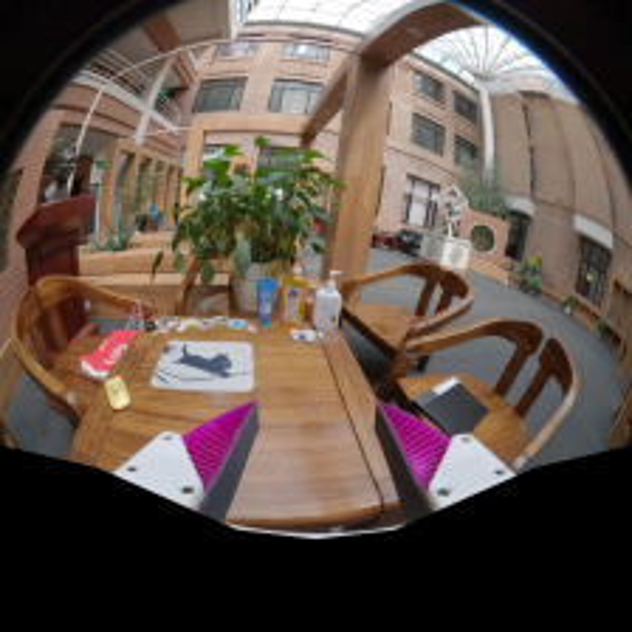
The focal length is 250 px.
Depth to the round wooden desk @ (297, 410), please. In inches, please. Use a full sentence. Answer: The z-distance from the camera to the round wooden desk @ (297, 410) is 19.4 inches.
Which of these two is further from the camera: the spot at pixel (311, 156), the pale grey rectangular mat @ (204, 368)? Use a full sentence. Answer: Between the spot at pixel (311, 156) and the pale grey rectangular mat @ (204, 368), the object deeper in the scene is the spot at pixel (311, 156).
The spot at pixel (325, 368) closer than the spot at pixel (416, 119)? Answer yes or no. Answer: Yes.
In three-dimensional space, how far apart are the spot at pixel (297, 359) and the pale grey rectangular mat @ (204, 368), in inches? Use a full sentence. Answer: The spot at pixel (297, 359) and the pale grey rectangular mat @ (204, 368) sit about 9.8 inches from each other.
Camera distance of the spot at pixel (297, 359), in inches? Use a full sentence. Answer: From the lens, the spot at pixel (297, 359) is about 26.1 inches away.
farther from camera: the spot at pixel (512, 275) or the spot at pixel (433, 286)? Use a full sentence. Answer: Checking the spot at pixel (512, 275) against the spot at pixel (433, 286), the farther from the camera turns out to be the spot at pixel (512, 275).
